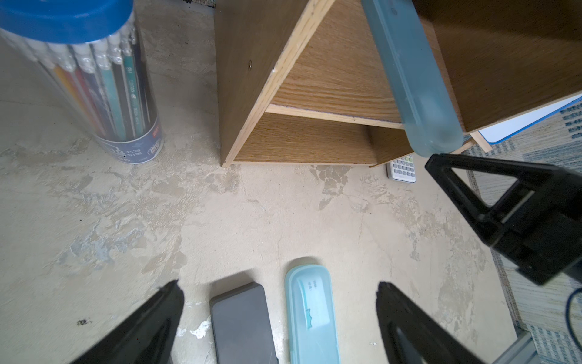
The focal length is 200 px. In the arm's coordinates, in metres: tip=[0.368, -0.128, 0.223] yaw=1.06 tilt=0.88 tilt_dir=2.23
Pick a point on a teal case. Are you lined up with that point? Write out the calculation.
Teal case: at (314, 346)
Where the gripper would land, going straight down: (217, 264)
Error right in the image ≈ 0.139 m
Error up in the image ≈ -0.104 m
Image right, in the arm's axes = (cos(yaw), sin(yaw)) = (cos(1.06), sin(1.06)) = (0.489, 0.872)
Image up, in the arm's axes = (-sin(yaw), cos(yaw)) = (-0.872, 0.489)
Move = error right · image right + error up · image up = 0.139 · (0.489, 0.872) + (-0.104) · (-0.872, 0.489) = (0.159, 0.070) m
Goal = tip + move = (0.368, -0.128) + (0.159, 0.070) = (0.527, -0.058) m
Distance to move = √(0.159² + 0.070²) = 0.174 m
Lined up (within 0.02 m)? 0.174 ≥ 0.02, so no
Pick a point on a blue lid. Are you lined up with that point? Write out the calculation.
Blue lid: at (69, 21)
Where the gripper would land, going straight down: (217, 264)
Error right in the image ≈ -0.105 m
Error up in the image ≈ 0.111 m
Image right, in the arm's axes = (cos(yaw), sin(yaw)) = (cos(1.06), sin(1.06)) = (0.489, 0.872)
Image up, in the arm's axes = (-sin(yaw), cos(yaw)) = (-0.872, 0.489)
Move = error right · image right + error up · image up = -0.105 · (0.489, 0.872) + 0.111 · (-0.872, 0.489) = (-0.148, -0.037) m
Goal = tip + move = (0.368, -0.128) + (-0.148, -0.037) = (0.220, -0.165) m
Distance to move = √((-0.148)² + (-0.037)²) = 0.153 m
Lined up (within 0.02 m)? 0.153 ≥ 0.02, so no
